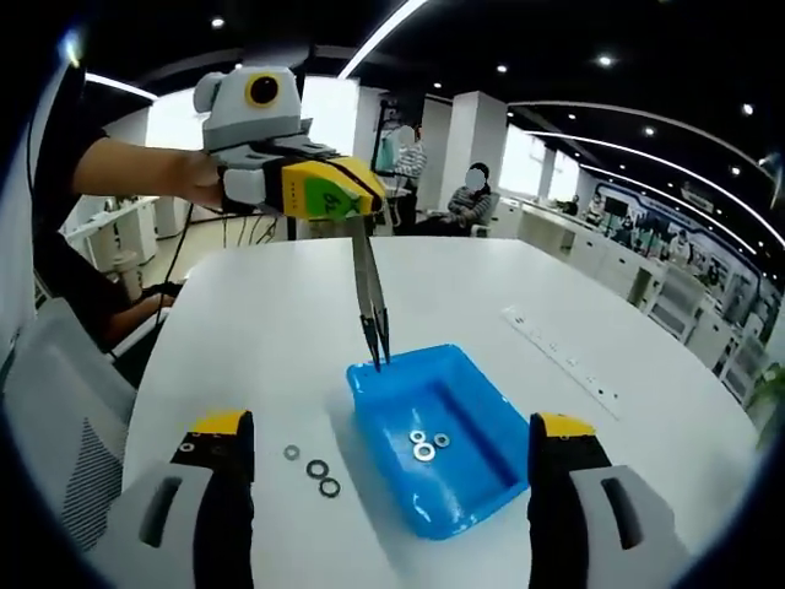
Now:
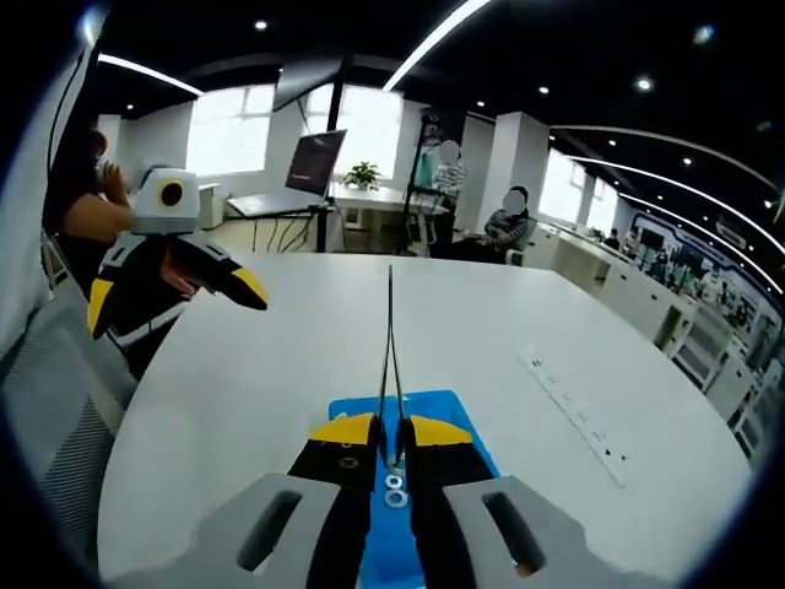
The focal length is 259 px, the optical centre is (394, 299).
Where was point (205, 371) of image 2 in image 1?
[205, 364]
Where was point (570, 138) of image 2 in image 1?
[529, 113]
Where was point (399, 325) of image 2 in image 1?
[386, 298]
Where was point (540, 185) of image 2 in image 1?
[500, 161]
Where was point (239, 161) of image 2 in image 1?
hidden
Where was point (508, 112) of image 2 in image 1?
[465, 92]
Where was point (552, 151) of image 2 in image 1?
[511, 127]
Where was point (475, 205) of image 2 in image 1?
[436, 185]
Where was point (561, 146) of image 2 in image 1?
[519, 122]
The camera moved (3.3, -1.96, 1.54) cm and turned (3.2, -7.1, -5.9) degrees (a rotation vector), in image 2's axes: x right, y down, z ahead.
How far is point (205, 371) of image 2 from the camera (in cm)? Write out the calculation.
Same point in image 1: (205, 364)
Lens distortion: too large to triangulate
Depth ≈ 25.7 cm
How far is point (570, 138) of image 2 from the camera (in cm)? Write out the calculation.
Same point in image 1: (529, 113)
Lens distortion: too large to triangulate
Depth ≈ 321.1 cm
